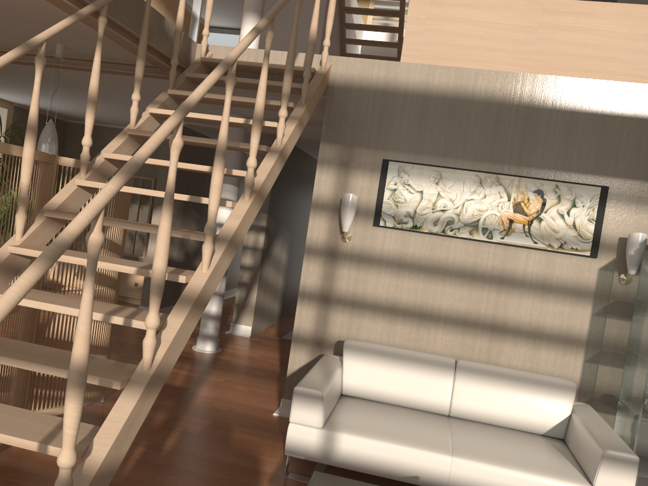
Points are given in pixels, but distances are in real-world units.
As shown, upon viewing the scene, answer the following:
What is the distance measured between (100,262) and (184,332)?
0.52m

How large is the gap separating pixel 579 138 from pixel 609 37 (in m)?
0.79

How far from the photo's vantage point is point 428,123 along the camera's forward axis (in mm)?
4003

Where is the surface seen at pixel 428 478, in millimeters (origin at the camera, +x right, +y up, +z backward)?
(548, -1230, -2936)

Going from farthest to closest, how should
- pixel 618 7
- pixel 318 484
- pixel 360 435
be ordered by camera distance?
pixel 618 7
pixel 360 435
pixel 318 484

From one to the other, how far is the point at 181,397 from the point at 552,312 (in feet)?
9.13

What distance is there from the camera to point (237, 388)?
4682 mm

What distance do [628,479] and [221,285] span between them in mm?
3950

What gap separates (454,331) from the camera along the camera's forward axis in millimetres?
3991

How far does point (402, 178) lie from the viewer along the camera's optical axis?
4.03 meters

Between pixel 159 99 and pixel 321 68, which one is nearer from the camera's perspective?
pixel 159 99

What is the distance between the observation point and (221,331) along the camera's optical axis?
21.9 feet

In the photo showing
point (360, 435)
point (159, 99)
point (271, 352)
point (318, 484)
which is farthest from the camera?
point (271, 352)

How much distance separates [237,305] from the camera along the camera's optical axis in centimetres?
667

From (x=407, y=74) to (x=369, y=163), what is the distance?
0.69m

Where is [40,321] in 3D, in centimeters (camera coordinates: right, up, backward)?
(-301, -83, -596)

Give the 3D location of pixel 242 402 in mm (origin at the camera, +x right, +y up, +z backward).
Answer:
(-637, -1243, -4364)

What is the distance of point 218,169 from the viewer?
94.3 inches

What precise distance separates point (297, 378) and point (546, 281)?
192 centimetres

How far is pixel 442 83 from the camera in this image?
157 inches

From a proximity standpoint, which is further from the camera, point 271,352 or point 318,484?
point 271,352

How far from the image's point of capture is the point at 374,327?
4098mm
